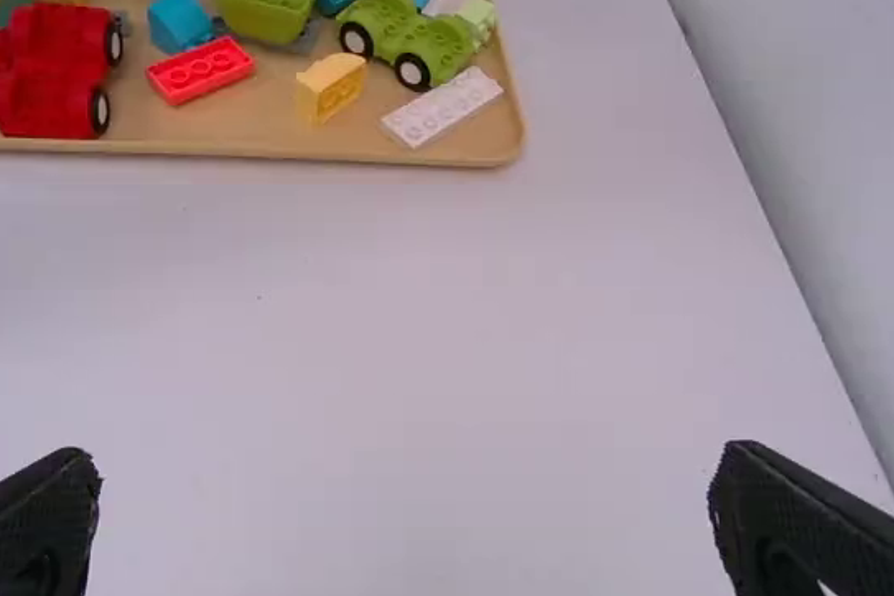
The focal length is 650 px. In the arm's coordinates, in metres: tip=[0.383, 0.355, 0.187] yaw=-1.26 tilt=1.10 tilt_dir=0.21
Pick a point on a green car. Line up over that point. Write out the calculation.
Green car: pixel (409, 37)
Where the gripper would land: below the picture
Error right in the picture ≈ 0.035 m
Error up in the picture ≈ 0.371 m
Picture right, in the arm's axes = (cos(yaw), sin(yaw)) = (cos(-1.26), sin(-1.26)) = (0.306, -0.952)
Picture up, in the arm's axes = (-sin(yaw), cos(yaw)) = (0.952, 0.306)
Move = error right × picture right + error up × picture up = 0.035 × (0.306, -0.952) + 0.371 × (0.952, 0.306) = (0.364, 0.080) m
Target = tip + move = (0.383, 0.355) + (0.364, 0.080) = (0.747, 0.435) m
Distance to move = √(0.364² + 0.080²) = 0.373 m
Lined up before the move (within 0.02 m)? 0.373 ≥ 0.02, so no
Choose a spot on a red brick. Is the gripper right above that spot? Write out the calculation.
Red brick: pixel (200, 69)
Where the gripper would land: below the picture
Error right in the picture ≈ -0.105 m
Error up in the picture ≈ 0.327 m
Picture right, in the arm's axes = (cos(yaw), sin(yaw)) = (cos(-1.26), sin(-1.26)) = (0.306, -0.952)
Picture up, in the arm's axes = (-sin(yaw), cos(yaw)) = (0.952, 0.306)
Move = error right × picture right + error up × picture up = -0.105 × (0.306, -0.952) + 0.327 × (0.952, 0.306) = (0.279, 0.200) m
Target = tip + move = (0.383, 0.355) + (0.279, 0.200) = (0.662, 0.555) m
Distance to move = √(0.279² + 0.200²) = 0.343 m
Lined up (within 0.02 m)? 0.343 ≥ 0.02, so no
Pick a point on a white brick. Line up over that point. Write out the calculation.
White brick: pixel (442, 106)
Where the gripper would land: below the picture
Error right in the picture ≈ 0.060 m
Error up in the picture ≈ 0.318 m
Picture right, in the arm's axes = (cos(yaw), sin(yaw)) = (cos(-1.26), sin(-1.26)) = (0.306, -0.952)
Picture up, in the arm's axes = (-sin(yaw), cos(yaw)) = (0.952, 0.306)
Move = error right × picture right + error up × picture up = 0.060 × (0.306, -0.952) + 0.318 × (0.952, 0.306) = (0.321, 0.040) m
Target = tip + move = (0.383, 0.355) + (0.321, 0.040) = (0.704, 0.395) m
Distance to move = √(0.321² + 0.040²) = 0.323 m
Lined up before the move (within 0.02 m)? 0.323 ≥ 0.02, so no
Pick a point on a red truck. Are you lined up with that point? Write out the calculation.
Red truck: pixel (40, 56)
Where the gripper would land: below the picture
Error right in the picture ≈ -0.193 m
Error up in the picture ≈ 0.296 m
Picture right, in the arm's axes = (cos(yaw), sin(yaw)) = (cos(-1.26), sin(-1.26)) = (0.306, -0.952)
Picture up, in the arm's axes = (-sin(yaw), cos(yaw)) = (0.952, 0.306)
Move = error right × picture right + error up × picture up = -0.193 × (0.306, -0.952) + 0.296 × (0.952, 0.306) = (0.223, 0.274) m
Target = tip + move = (0.383, 0.355) + (0.223, 0.274) = (0.606, 0.629) m
Distance to move = √(0.223² + 0.274²) = 0.353 m
Lined up (within 0.02 m)? 0.353 ≥ 0.02, so no
